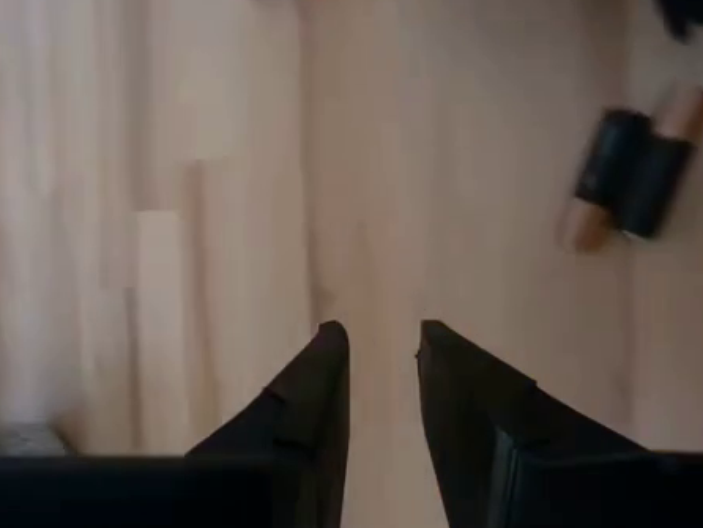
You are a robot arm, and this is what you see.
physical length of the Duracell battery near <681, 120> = 0.05 meters
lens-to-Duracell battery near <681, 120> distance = 0.16 meters
